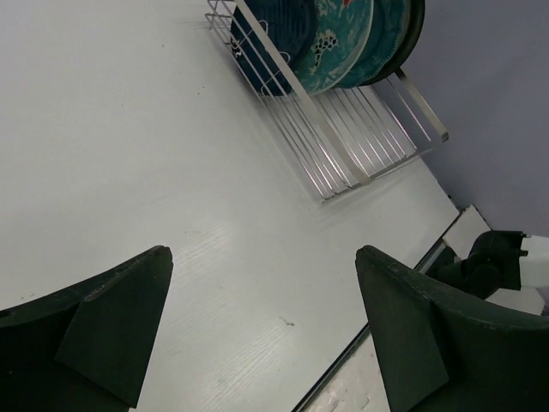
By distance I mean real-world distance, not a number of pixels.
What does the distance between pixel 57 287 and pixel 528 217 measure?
0.85 meters

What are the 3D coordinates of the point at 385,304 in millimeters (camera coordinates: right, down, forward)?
(35, 30, 109)

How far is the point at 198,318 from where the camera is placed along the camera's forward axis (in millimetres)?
350

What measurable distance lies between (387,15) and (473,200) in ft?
1.53

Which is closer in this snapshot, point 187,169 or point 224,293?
point 224,293

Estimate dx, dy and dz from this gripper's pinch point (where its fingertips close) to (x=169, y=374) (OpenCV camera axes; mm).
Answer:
(-95, 138, 164)

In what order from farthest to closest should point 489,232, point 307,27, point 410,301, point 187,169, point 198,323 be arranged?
point 489,232
point 307,27
point 187,169
point 198,323
point 410,301

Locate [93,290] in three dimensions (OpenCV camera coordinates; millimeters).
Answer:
(-50, 22, 90)

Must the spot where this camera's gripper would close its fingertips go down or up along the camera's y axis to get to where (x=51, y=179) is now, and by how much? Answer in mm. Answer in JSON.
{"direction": "up", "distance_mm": 47}

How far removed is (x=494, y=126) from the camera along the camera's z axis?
69.5 centimetres

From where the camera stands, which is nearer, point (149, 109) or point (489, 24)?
point (149, 109)

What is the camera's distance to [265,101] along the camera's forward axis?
557mm

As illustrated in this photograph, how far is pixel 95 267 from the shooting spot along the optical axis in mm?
319

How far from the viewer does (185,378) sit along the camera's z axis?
31.9cm

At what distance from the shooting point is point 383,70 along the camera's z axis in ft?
1.91

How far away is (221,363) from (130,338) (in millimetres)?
263

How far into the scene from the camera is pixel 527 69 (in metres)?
0.63

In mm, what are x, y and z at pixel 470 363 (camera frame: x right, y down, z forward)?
(36, 28, 61)

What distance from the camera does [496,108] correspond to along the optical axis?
26.82 inches

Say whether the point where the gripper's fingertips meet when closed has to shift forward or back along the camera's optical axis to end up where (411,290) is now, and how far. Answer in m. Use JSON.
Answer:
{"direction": "back", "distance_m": 0.060}

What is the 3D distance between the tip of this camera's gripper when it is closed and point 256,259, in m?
0.27

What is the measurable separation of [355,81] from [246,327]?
453 millimetres

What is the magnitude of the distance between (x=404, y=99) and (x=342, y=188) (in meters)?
0.38

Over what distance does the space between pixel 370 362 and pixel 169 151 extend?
1.233 feet

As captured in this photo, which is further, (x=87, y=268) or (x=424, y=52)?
(x=424, y=52)

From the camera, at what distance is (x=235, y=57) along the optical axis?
1.767 ft

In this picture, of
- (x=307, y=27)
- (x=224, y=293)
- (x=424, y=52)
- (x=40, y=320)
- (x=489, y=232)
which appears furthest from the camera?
(x=424, y=52)
